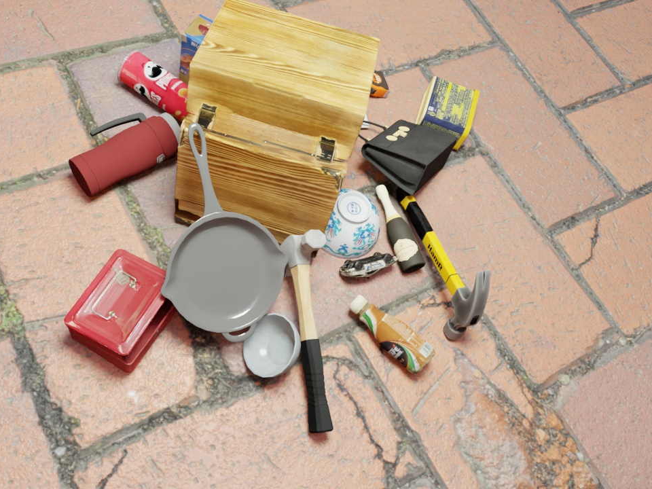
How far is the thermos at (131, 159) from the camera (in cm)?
113.6
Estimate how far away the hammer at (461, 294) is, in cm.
116.7
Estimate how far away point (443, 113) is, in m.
1.319
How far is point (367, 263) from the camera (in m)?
1.140
